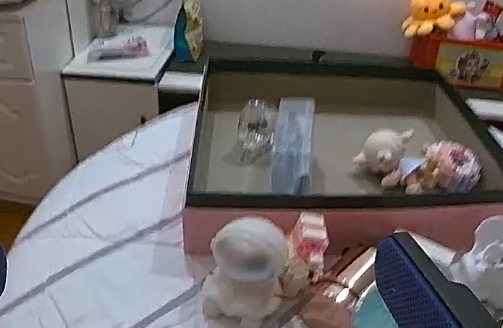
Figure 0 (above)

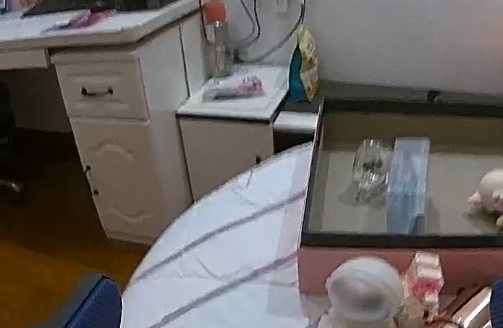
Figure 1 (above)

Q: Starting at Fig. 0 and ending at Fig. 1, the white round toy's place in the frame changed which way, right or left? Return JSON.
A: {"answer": "right"}
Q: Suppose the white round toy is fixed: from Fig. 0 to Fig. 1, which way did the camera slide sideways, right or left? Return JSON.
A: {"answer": "left"}
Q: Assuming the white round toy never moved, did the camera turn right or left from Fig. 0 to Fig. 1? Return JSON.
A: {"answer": "left"}
